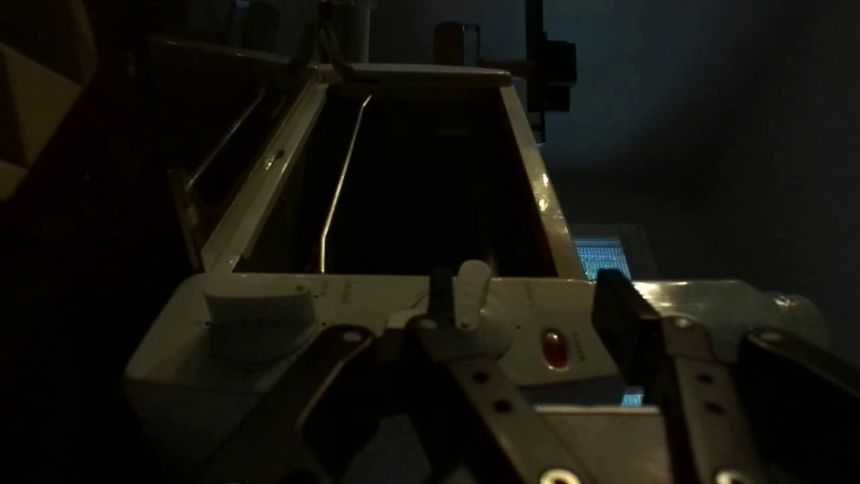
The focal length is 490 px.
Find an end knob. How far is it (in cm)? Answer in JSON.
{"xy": [258, 306], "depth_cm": 17.7}
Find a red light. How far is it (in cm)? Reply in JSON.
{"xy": [555, 350], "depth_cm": 18.2}
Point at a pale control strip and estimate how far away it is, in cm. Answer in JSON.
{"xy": [365, 296], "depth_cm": 20.1}
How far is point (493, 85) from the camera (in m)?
0.447
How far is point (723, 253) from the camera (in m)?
2.664
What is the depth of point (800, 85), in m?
2.129
